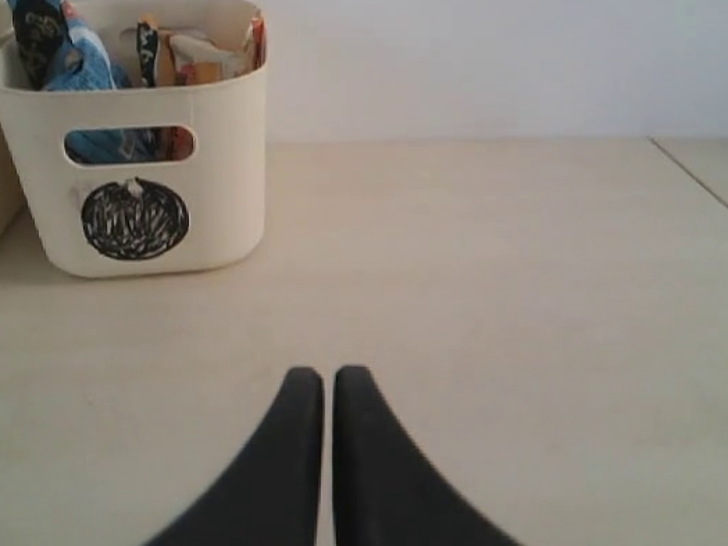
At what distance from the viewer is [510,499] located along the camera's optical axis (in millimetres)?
335

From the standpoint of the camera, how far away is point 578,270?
499 millimetres

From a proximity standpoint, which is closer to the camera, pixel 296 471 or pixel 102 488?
pixel 296 471

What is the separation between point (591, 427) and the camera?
37.5 cm

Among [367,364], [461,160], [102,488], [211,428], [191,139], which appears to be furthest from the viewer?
[461,160]

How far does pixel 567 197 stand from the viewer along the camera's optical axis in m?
0.593

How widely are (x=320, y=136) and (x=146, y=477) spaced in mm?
418

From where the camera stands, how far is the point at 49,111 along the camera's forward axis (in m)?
0.388

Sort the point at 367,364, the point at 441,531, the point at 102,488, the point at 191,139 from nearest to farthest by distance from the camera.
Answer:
the point at 441,531, the point at 102,488, the point at 367,364, the point at 191,139

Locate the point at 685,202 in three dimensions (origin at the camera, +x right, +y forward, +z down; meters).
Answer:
(0.271, 0.590, -0.060)

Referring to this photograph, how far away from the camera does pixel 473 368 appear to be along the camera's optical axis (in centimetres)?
41.0

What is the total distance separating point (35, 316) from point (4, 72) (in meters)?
0.163

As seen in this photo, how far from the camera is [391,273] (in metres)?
0.490

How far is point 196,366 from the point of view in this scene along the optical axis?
1.326 feet

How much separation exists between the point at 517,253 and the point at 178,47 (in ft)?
1.019

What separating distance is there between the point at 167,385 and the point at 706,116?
0.591 meters

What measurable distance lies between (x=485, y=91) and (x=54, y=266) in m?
0.420

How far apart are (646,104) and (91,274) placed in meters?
0.542

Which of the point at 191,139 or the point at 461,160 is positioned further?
the point at 461,160

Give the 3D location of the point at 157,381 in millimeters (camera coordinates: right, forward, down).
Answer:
(-118, 393, 62)

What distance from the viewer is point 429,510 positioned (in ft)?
0.249

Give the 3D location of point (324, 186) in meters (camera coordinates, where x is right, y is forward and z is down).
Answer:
(-0.035, 0.602, -0.076)

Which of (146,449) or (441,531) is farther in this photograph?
(146,449)
